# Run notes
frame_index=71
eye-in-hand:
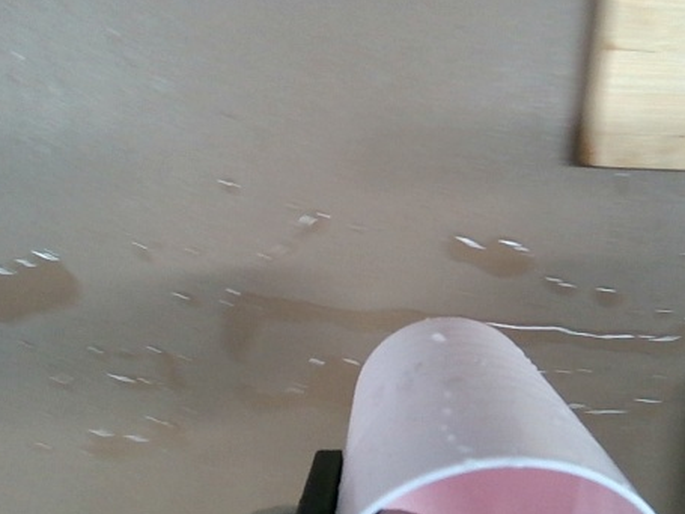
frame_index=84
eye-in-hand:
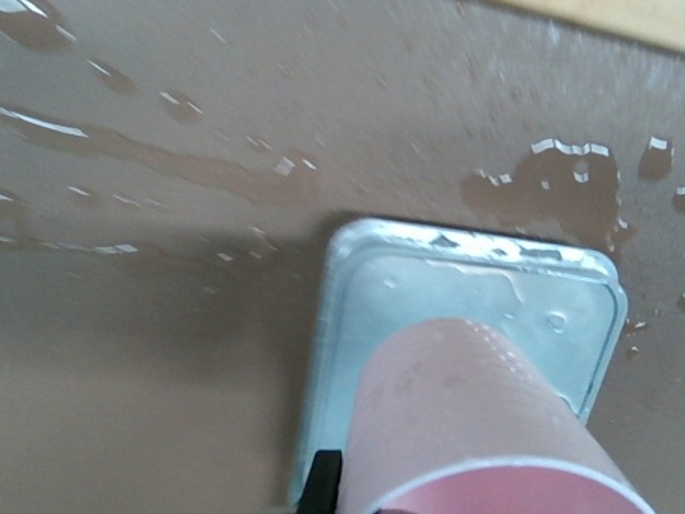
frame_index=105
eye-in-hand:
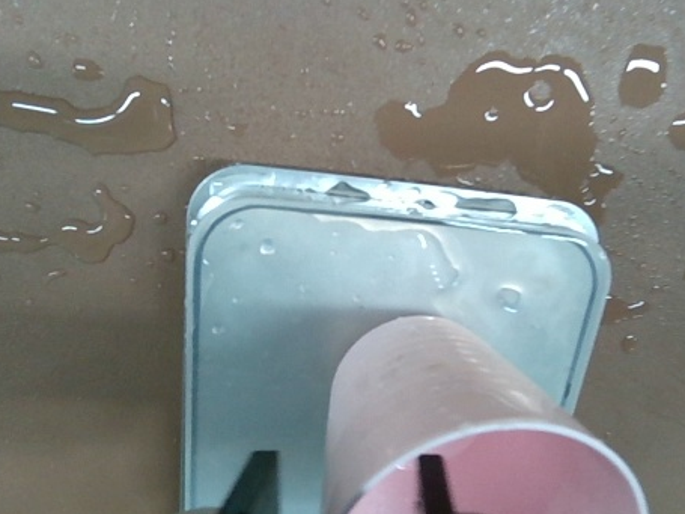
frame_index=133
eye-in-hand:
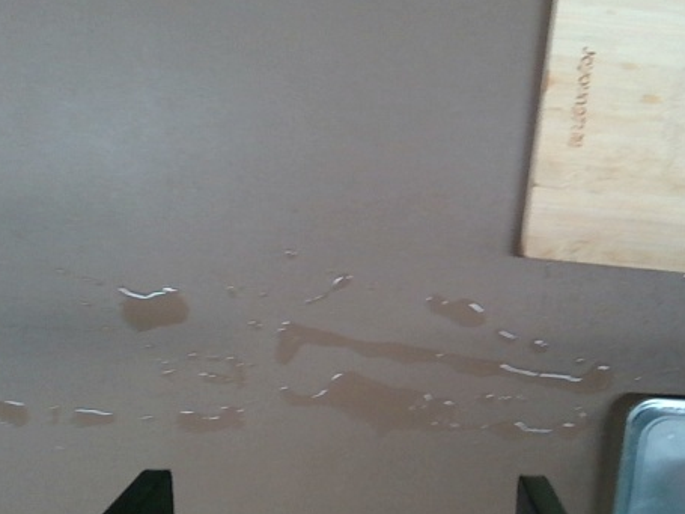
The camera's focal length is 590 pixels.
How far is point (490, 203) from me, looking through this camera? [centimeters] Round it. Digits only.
45
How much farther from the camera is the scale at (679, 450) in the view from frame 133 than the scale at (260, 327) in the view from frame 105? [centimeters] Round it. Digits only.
23
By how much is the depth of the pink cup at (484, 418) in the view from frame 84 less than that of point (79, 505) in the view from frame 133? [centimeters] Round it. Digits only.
38
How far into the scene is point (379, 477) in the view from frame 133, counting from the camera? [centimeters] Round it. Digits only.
48
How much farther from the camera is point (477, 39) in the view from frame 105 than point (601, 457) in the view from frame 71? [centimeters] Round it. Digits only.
10
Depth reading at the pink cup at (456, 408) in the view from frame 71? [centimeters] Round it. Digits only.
12
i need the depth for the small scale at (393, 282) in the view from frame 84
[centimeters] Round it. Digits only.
25
